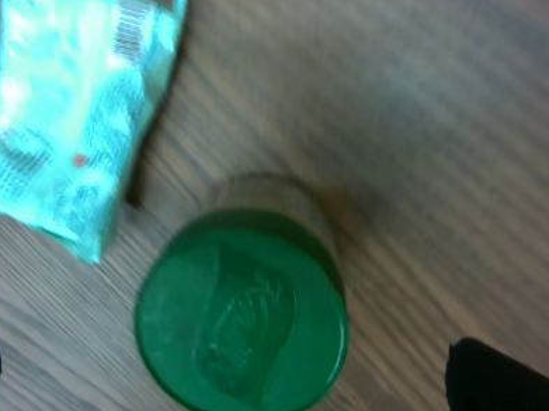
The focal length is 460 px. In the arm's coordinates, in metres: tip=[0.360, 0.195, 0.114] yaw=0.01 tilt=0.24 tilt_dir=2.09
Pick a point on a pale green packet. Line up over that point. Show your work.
Pale green packet: at (86, 45)
Where the gripper would land: (241, 306)
Offset right in the picture ≈ -0.074 m
Offset up in the picture ≈ 0.073 m
Picture right, in the arm's axes = (cos(yaw), sin(yaw)) = (cos(0.01), sin(0.01)) = (1.000, 0.010)
Picture up, in the arm's axes = (-sin(yaw), cos(yaw)) = (-0.010, 1.000)
Move = offset right × picture right + offset up × picture up = -0.074 × (1.000, 0.010) + 0.073 × (-0.010, 1.000) = (-0.075, 0.072) m
Target = tip + move = (0.360, 0.195) + (-0.075, 0.072) = (0.285, 0.267) m
Length of the move = √((-0.075)² + 0.072²) = 0.104 m
Lined up to begin with (within 0.02 m)? 0.104 ≥ 0.02, so no
